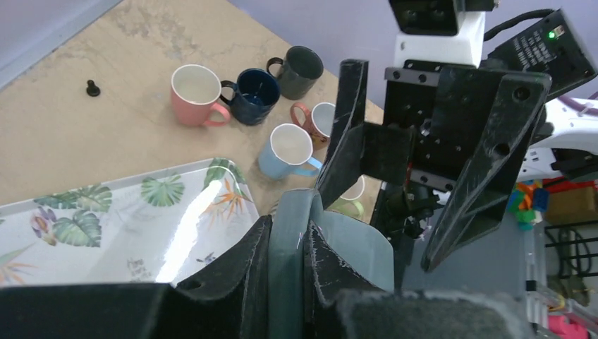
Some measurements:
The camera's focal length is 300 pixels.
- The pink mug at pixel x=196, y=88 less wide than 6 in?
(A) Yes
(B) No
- A
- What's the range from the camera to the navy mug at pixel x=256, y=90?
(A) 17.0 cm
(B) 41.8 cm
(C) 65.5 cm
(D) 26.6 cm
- C
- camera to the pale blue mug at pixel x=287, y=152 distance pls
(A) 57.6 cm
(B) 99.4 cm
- A
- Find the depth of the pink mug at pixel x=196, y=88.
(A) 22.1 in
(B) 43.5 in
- A
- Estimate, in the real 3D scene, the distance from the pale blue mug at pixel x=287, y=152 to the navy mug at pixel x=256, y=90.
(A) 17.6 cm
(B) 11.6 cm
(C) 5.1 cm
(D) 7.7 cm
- A
